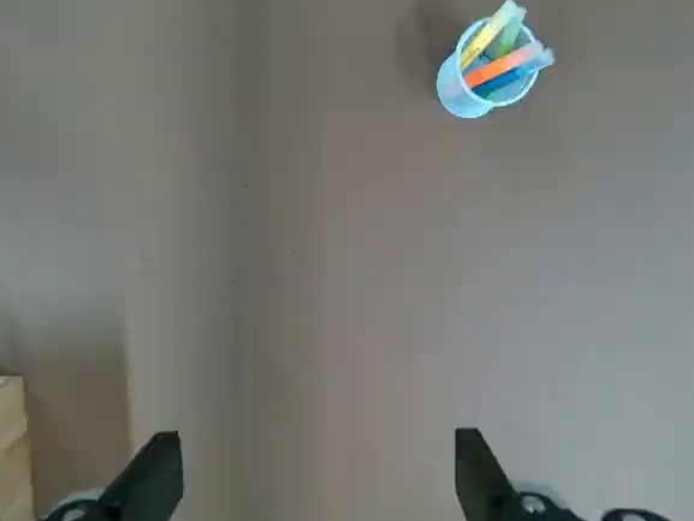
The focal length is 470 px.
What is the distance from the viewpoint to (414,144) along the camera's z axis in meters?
0.583

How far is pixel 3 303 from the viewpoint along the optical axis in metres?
0.587

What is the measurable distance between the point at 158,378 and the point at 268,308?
0.174 meters

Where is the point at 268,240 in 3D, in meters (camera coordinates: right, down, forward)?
(-0.099, -0.026, 0.590)

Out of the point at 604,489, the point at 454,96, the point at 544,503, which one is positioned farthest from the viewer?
the point at 604,489

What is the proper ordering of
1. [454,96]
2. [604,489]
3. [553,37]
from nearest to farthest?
[454,96], [553,37], [604,489]

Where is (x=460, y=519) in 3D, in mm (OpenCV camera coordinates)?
(160, 367, 649)

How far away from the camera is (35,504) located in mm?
622

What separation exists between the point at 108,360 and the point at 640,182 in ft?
2.390

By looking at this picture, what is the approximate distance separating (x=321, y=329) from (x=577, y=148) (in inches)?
15.80

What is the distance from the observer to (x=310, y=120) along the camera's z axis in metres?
0.574

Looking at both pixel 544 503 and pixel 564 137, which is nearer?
pixel 544 503

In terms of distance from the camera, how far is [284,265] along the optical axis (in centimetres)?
59.5

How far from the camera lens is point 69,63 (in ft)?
1.819

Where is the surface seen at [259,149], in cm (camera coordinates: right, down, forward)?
(-10.8, -13.6, 57.6)

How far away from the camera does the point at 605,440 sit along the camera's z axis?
2.110 feet

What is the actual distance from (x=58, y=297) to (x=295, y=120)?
1.229 ft

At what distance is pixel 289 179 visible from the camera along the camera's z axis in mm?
582

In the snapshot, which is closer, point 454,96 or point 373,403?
point 454,96

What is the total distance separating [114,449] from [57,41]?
0.517 metres

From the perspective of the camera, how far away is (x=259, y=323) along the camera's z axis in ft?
1.976

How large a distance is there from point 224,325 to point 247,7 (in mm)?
389
